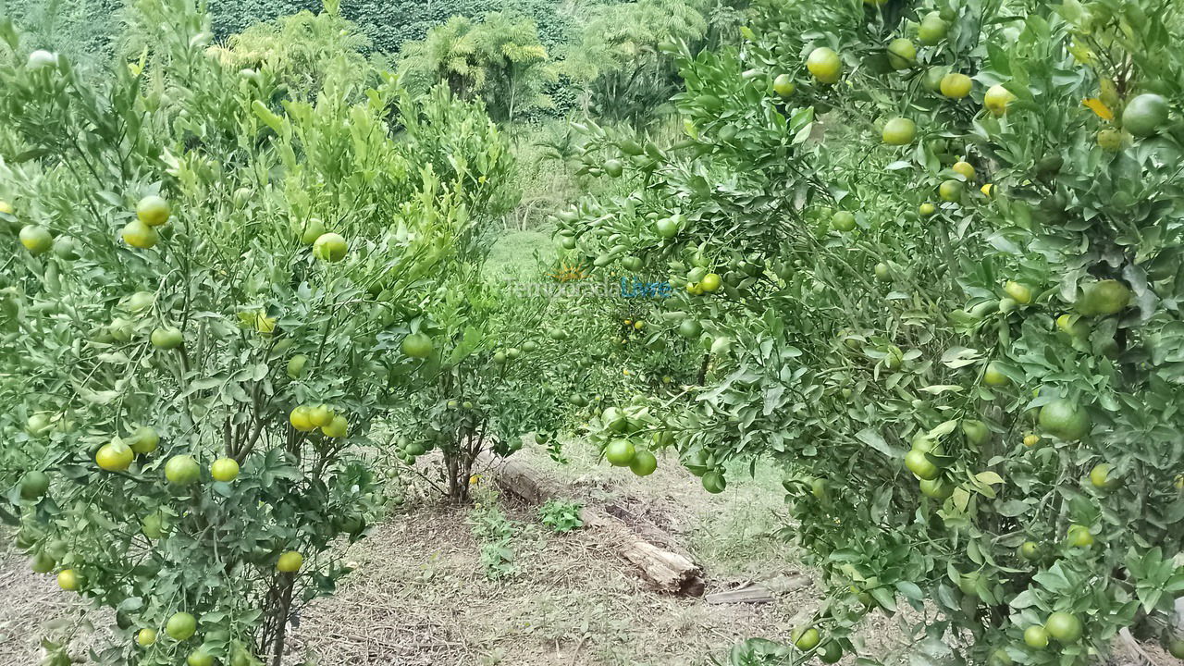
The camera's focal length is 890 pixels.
Q: Give the 3D distance separating the thin tree trunk at x=283, y=618 and the fallen log at x=612, y=529. (in m) Tell me briefly.
A: Close to 1.42m.
Q: Give the 3D distance separating the small green plant at x=494, y=538 and the point at x=450, y=500. (in m) Tell me briefly.
A: Close to 0.37m.
Q: Give the 3D distance separating the point at x=798, y=138 and the point at x=118, y=163. (in m) Tell me briefly.
A: Close to 1.14m.
Q: So how far away from us is the small green plant at x=494, y=538 in this picture in m? Tell me briefly.
A: Looks like 3.04m.
Q: From where the camera is, is the thin tree trunk at x=283, y=618 the more distant one compared to the fallen log at x=612, y=529?
A: No
Q: What's the range from the camera to the point at x=450, y=500 in m? Answer in a sentence.
A: It's 3.34m away.
Q: Which of the two, the point at x=437, y=490 or the point at x=118, y=163, is further from the camera? Tell me briefly.
A: The point at x=437, y=490.
Q: Report the depth value at the point at x=798, y=138. (in m) Tell me briefly.
A: 1.47m from the camera.
